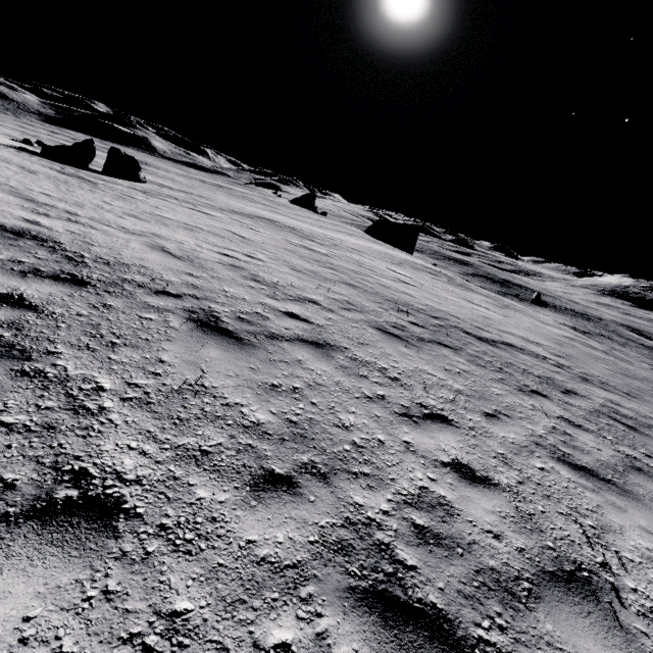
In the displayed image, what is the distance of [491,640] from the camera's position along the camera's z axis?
85.7 inches

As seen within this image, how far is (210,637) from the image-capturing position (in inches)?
68.0

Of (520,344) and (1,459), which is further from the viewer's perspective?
(520,344)

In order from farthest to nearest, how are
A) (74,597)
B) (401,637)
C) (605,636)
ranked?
(605,636) > (401,637) > (74,597)

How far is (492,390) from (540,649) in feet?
15.7

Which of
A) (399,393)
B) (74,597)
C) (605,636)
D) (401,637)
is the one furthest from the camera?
(399,393)

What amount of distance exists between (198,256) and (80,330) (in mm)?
4850

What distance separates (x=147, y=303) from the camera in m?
5.05

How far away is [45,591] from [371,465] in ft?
8.32

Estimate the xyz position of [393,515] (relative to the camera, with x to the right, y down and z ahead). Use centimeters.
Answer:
(58, 166, 286)

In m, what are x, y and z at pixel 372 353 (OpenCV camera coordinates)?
(0.88, 0.51, 6.17)

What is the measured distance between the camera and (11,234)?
5.84 m

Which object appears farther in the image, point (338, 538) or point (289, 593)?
point (338, 538)

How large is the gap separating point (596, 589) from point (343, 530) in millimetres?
2325

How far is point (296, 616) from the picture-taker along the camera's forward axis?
6.36ft

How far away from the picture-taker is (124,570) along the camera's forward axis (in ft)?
6.14

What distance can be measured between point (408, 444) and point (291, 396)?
4.97 feet

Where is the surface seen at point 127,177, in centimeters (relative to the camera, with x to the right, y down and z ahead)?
(-1572, -1178, 2573)

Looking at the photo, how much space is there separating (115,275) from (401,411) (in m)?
5.22

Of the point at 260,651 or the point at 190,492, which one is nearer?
the point at 260,651

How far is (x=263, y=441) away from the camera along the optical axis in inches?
125

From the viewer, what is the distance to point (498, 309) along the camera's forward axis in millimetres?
20047

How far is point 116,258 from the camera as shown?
6.40 meters
